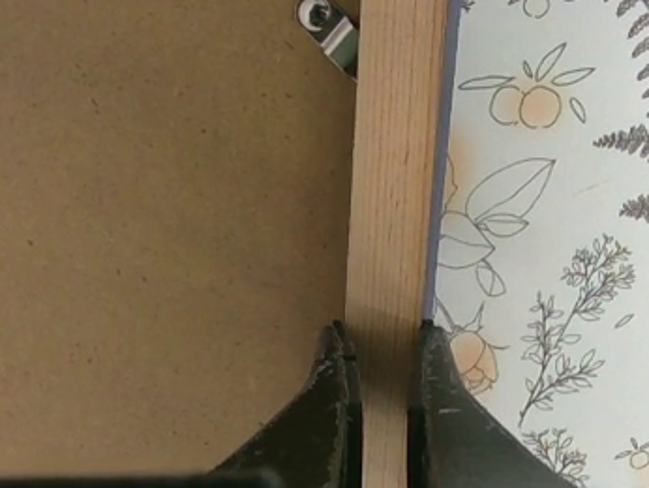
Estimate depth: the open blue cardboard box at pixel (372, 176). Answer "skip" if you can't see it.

skip

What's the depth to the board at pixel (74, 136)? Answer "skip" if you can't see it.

about 15.9 cm

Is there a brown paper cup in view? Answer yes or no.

no

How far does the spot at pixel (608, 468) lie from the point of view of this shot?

about 20.4 cm

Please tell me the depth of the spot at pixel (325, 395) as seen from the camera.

about 10.5 cm

